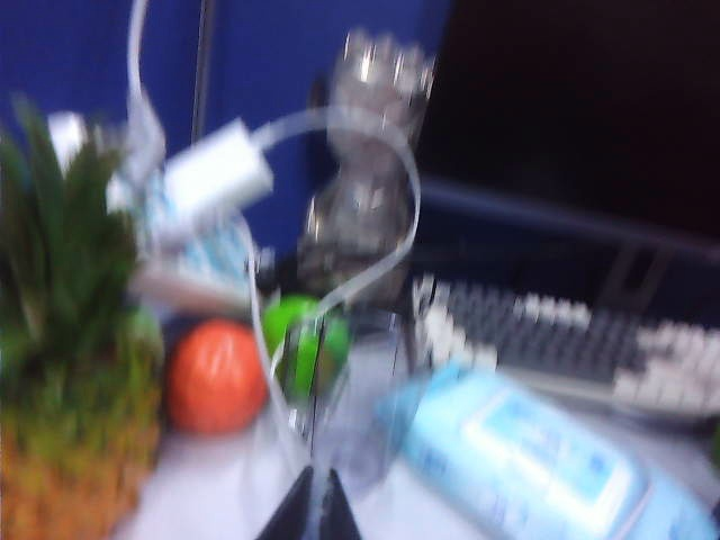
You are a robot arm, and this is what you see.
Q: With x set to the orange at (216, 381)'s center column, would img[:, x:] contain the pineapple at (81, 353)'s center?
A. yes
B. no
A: B
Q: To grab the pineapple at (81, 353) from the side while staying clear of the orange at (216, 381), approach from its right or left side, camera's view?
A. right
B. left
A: B
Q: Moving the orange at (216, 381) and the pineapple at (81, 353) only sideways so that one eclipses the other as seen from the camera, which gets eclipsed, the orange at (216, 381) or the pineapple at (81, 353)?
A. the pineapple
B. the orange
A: B
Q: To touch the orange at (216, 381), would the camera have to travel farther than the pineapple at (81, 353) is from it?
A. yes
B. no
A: A
